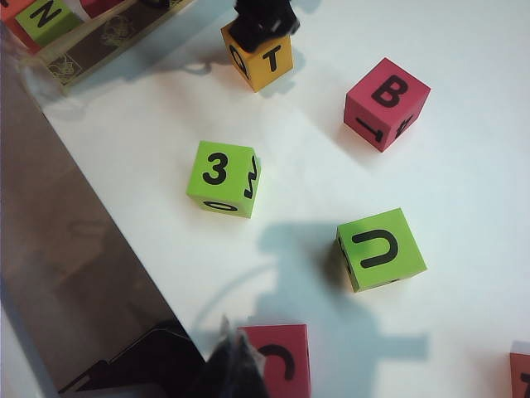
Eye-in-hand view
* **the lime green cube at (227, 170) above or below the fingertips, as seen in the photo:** above
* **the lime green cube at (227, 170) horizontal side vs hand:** left
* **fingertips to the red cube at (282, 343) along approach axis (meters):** 0.117
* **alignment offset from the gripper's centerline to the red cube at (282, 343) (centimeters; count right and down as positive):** [1.6, 15.3]
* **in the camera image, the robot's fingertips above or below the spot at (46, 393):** above
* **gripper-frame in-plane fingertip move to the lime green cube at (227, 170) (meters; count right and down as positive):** [-0.032, 0.068]
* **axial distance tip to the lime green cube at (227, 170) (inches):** 8.9
